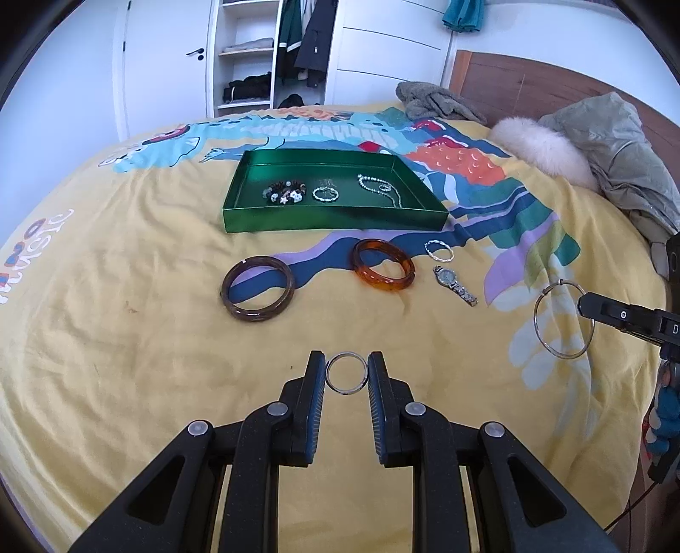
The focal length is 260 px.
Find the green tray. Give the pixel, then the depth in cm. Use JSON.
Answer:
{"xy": [335, 221], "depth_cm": 31.8}

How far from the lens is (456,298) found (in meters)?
0.27

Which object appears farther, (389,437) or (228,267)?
(228,267)

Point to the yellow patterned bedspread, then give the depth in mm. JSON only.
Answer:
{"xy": [127, 340], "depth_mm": 180}

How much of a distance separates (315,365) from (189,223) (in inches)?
12.04

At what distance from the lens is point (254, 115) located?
0.79 meters

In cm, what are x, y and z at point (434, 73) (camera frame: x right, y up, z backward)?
(57.0, 140.0, -118.8)

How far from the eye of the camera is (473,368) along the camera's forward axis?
0.688 ft

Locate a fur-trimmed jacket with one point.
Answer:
(595,144)

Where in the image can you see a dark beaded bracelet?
(285, 192)

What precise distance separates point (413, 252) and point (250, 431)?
29.0 cm

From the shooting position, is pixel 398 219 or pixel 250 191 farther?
pixel 250 191

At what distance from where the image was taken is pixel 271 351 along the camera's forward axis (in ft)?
0.68

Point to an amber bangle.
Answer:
(382,264)

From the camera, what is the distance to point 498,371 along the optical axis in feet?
0.68

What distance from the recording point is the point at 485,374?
8.11 inches

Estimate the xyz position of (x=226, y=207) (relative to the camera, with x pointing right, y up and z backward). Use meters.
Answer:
(-0.149, 0.103, -0.291)

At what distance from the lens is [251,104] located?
50.21 inches

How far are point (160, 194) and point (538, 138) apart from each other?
805 millimetres

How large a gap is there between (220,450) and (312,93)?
6.582ft

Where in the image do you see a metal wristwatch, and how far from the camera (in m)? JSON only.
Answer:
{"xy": [454, 285], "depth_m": 0.287}

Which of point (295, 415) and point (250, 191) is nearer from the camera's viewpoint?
point (295, 415)

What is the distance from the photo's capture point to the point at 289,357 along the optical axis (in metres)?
0.20
